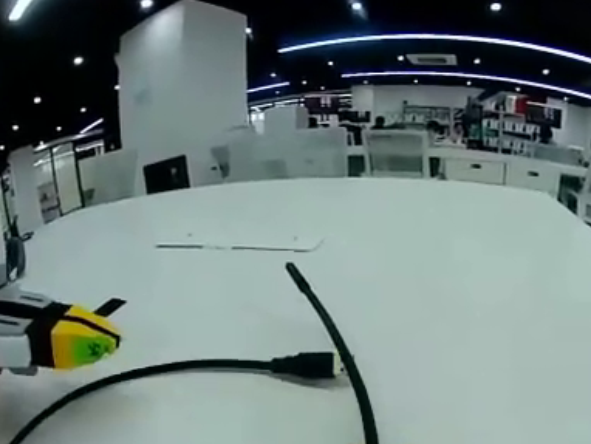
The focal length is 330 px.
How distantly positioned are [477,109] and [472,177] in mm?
3803

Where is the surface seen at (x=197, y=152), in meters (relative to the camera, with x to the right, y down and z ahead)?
(-0.923, -0.671, 2.911)

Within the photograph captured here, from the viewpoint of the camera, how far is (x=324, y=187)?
32.81 inches

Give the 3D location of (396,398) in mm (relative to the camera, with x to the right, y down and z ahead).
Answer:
(54, 97, 154)

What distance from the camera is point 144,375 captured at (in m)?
0.202

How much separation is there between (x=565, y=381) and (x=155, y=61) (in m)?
3.396

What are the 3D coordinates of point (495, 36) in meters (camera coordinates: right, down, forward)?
(2.600, -2.962, 3.585)

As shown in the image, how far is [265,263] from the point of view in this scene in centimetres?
37.3

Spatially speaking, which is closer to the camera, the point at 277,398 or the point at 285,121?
the point at 277,398

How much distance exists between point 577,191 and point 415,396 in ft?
7.542

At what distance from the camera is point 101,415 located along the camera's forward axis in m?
0.164

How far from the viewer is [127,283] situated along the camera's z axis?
381 millimetres

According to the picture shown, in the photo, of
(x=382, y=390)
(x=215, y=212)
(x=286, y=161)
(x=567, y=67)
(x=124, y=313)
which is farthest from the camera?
(x=567, y=67)

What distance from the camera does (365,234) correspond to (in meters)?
0.436

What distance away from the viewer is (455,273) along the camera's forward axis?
29.5cm

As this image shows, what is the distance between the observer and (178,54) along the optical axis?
2.557 m

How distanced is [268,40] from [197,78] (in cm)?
243.4

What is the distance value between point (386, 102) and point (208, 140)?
3.950 meters

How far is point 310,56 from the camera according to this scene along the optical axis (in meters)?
5.592

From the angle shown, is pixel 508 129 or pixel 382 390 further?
pixel 508 129

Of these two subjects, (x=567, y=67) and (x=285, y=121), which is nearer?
(x=285, y=121)

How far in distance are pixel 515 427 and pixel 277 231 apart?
412 mm

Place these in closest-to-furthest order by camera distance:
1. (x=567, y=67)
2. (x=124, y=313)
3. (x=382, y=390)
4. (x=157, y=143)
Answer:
(x=382, y=390) → (x=124, y=313) → (x=157, y=143) → (x=567, y=67)
